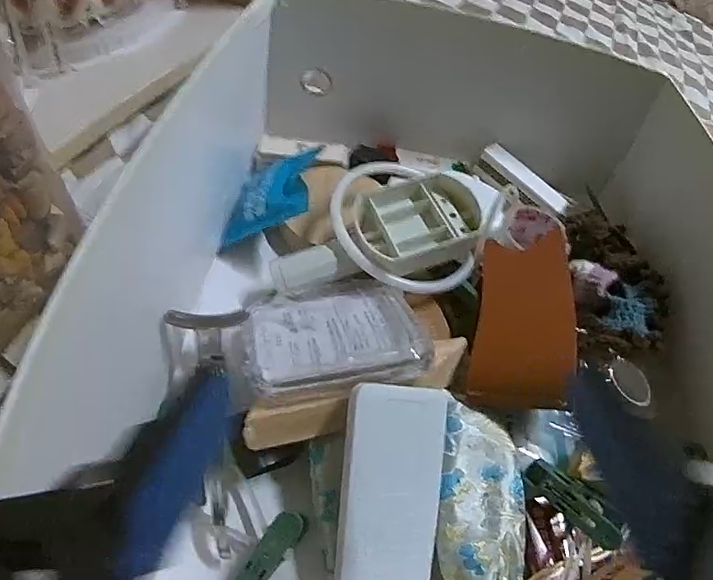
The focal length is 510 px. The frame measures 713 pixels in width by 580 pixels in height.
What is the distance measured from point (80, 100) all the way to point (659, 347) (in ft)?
1.383

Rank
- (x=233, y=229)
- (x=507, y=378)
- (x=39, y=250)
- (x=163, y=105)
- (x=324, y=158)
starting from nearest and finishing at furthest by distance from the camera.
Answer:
(x=39, y=250) < (x=507, y=378) < (x=233, y=229) < (x=324, y=158) < (x=163, y=105)

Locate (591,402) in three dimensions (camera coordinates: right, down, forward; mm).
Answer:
(45, 23, 90)

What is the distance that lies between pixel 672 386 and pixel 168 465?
24.8 centimetres

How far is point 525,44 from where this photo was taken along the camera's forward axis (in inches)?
10.52

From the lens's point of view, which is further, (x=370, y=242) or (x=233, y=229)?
(x=233, y=229)

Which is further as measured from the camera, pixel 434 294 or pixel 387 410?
pixel 434 294

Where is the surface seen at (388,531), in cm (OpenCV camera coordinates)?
(1.0, 9.1, 17.4)

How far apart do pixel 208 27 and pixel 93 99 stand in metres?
0.134

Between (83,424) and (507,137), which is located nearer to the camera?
(83,424)

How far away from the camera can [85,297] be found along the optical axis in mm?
130

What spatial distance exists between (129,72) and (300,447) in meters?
0.323

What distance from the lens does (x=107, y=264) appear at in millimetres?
142

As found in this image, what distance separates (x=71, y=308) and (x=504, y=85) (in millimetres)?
276

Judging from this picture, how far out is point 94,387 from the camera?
0.460 feet

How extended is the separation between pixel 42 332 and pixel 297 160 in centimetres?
19.1

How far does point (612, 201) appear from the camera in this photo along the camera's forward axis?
325mm

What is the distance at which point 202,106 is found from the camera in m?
0.199

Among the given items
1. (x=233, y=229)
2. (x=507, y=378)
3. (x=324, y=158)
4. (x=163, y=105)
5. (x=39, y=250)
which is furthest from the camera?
(x=163, y=105)

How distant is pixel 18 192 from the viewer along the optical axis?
0.489 ft

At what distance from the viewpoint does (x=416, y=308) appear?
251mm

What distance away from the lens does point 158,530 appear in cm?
7.5

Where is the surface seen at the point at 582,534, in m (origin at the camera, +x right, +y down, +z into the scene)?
(0.087, 0.100, 0.170)
